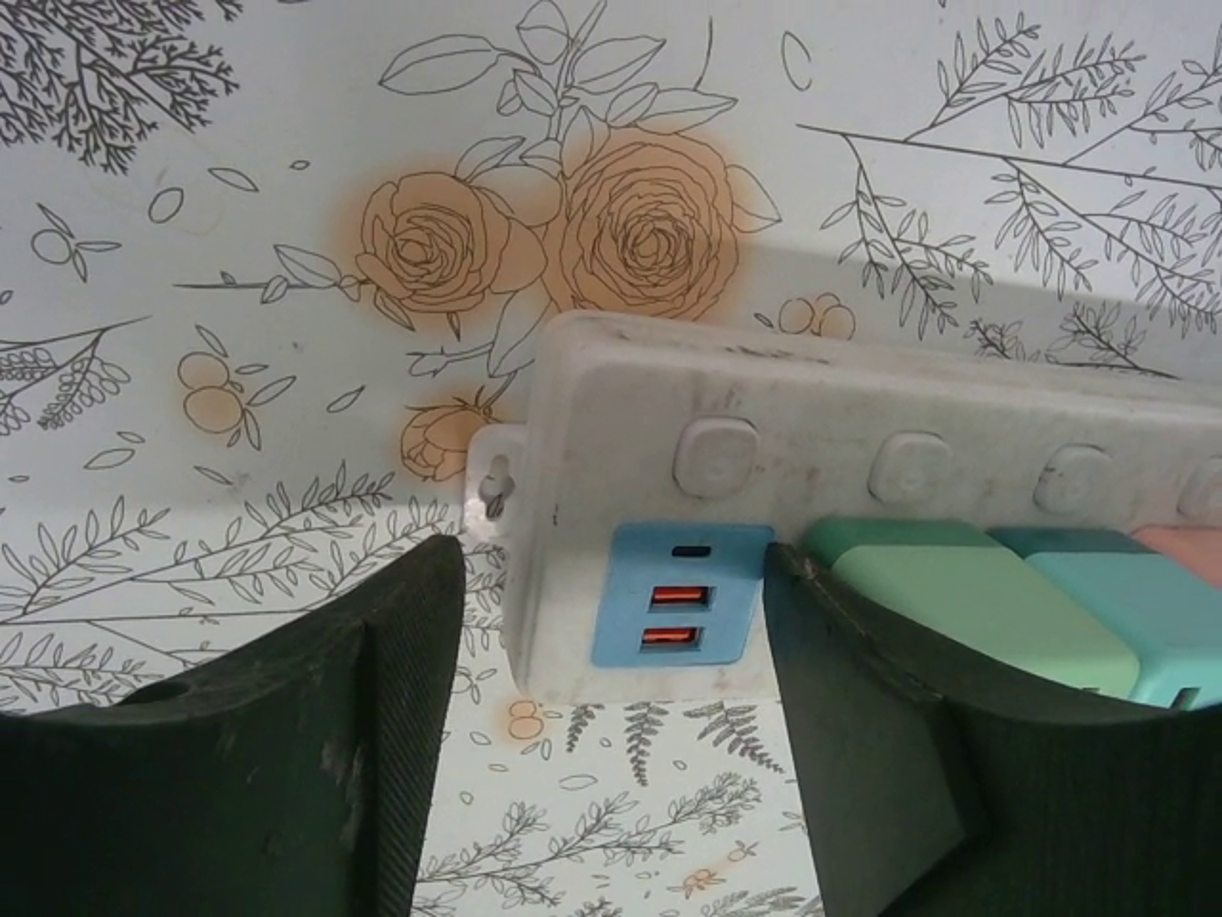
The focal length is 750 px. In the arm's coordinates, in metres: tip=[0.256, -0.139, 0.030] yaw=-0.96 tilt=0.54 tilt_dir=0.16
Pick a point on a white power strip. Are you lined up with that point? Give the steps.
White power strip: pixel (663, 421)
Going straight down, the gripper lands at: (610, 554)
Offset right in the image ≈ 0.008 m
Offset up in the image ≈ 0.030 m
Image right, in the arm's axes = (cos(yaw), sin(yaw)) = (cos(-0.96), sin(-0.96)) = (0.574, -0.819)
Image up, in the arm's axes = (-sin(yaw), cos(yaw)) = (0.819, 0.574)
Move = offset right × image right + offset up × image up = 0.008 × (0.574, -0.819) + 0.030 × (0.819, 0.574) = (0.029, 0.011) m
New position = tip + move = (0.256, -0.139) + (0.029, 0.011) = (0.285, -0.128) m
Length of the move = √(0.029² + 0.011²) = 0.031 m
Lined up (within 0.02 m)? 0.031 ≥ 0.02, so no
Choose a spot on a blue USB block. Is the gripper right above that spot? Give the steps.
Blue USB block: pixel (680, 593)
Going straight down, the gripper lands at: (610, 554)
Offset right in the image ≈ 0.013 m
Offset up in the image ≈ -0.008 m
Image right, in the arm's axes = (cos(yaw), sin(yaw)) = (cos(-0.96), sin(-0.96)) = (0.574, -0.819)
Image up, in the arm's axes = (-sin(yaw), cos(yaw)) = (0.819, 0.574)
Move = offset right × image right + offset up × image up = 0.013 × (0.574, -0.819) + (-0.008) × (0.819, 0.574) = (0.001, -0.015) m
New position = tip + move = (0.256, -0.139) + (0.001, -0.015) = (0.257, -0.154) m
Length of the move = √(0.001² + (-0.015)²) = 0.015 m
Lined up (within 0.02 m)? 0.015 < 0.02, so yes
